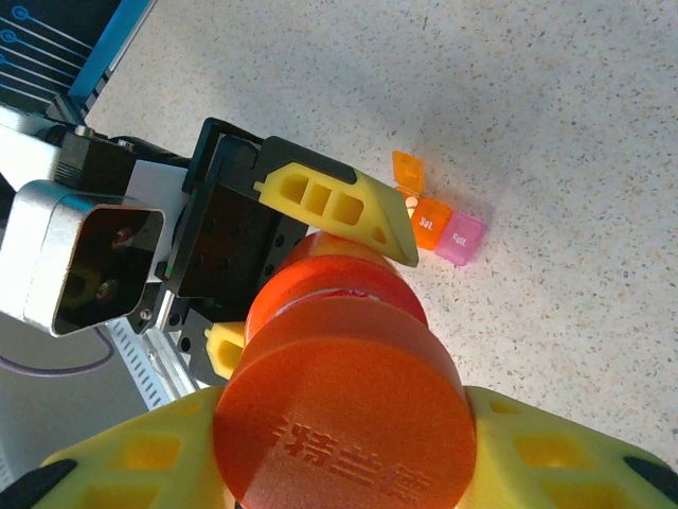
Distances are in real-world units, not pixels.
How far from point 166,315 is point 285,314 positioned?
0.391 ft

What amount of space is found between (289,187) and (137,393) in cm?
48.8

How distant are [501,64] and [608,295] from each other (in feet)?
0.675

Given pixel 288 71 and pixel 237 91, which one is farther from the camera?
pixel 237 91

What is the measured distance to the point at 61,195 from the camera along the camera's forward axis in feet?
0.378

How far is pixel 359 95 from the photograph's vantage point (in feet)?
1.333

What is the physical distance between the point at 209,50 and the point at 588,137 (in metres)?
0.427

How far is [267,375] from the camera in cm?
7.4

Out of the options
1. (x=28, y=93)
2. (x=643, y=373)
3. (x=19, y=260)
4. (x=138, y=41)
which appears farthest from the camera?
(x=28, y=93)

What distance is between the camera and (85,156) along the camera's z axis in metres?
0.122

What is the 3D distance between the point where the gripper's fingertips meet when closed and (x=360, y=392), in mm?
22

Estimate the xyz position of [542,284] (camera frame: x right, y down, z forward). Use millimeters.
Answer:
(160, 20, 326)

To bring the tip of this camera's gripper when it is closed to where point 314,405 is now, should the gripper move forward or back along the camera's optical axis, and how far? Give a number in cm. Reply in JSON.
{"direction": "back", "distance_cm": 1.8}

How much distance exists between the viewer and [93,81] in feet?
2.082

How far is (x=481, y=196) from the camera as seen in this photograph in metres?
0.350

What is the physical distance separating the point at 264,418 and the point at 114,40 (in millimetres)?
712

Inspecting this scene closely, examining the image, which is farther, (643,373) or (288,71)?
(288,71)

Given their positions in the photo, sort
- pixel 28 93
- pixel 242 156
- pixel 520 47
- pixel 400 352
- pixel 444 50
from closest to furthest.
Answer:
1. pixel 400 352
2. pixel 242 156
3. pixel 520 47
4. pixel 444 50
5. pixel 28 93

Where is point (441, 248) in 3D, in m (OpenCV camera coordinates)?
(0.083, -0.008, 0.341)

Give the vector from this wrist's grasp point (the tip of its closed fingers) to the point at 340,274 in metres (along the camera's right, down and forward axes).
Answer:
(-0.001, -0.030, 0.031)

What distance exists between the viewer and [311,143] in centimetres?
42.8

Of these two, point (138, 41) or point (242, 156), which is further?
point (138, 41)

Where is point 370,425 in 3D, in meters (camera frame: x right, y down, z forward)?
(0.005, 0.031, 0.076)

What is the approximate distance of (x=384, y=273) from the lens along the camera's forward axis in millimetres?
126

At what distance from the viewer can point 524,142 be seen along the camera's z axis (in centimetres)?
33.7

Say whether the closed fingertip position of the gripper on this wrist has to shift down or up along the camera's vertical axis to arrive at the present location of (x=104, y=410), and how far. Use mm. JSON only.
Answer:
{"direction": "down", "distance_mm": 173}

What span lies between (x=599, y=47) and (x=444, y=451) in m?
0.360
